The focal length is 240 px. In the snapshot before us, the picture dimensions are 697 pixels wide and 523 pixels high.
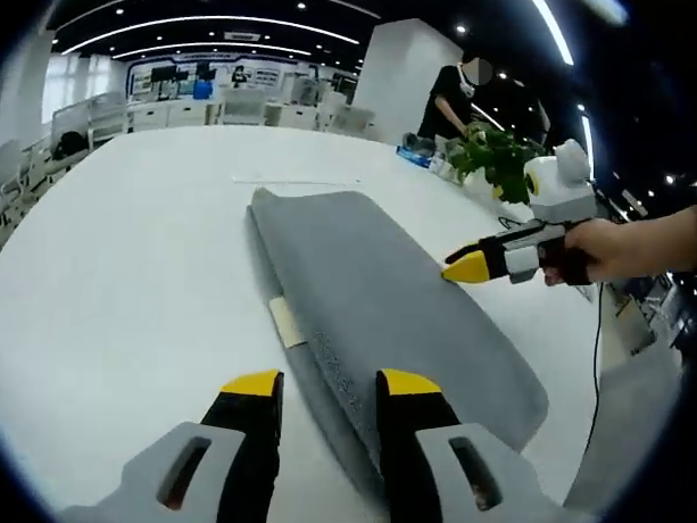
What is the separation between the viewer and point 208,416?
6.1 centimetres

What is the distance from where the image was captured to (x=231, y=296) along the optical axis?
0.171 m

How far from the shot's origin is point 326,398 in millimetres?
127

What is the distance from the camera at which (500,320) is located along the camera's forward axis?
0.794 feet

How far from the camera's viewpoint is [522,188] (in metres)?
0.573

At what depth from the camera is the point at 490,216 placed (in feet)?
2.046

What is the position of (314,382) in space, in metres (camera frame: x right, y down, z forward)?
(-0.021, 0.075, 0.135)

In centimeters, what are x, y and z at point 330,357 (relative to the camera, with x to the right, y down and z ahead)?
(-1.1, 5.8, 13.9)

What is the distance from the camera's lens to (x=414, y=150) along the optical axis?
0.883m

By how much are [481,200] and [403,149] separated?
0.392 meters

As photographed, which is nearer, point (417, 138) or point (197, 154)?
point (197, 154)

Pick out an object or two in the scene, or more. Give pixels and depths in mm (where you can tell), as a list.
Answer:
- small white label [285, 321]: 166 mm
- grey towel [382, 293]: 191 mm
- white table [121, 248]
- person [456, 94]: 1247 mm
- green plant [483, 157]: 618 mm

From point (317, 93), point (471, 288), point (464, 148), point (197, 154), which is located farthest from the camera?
point (317, 93)

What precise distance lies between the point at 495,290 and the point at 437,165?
0.683 metres

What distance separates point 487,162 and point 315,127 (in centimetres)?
225.5

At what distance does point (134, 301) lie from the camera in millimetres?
131

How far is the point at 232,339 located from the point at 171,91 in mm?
5905

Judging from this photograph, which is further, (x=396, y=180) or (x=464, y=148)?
(x=464, y=148)
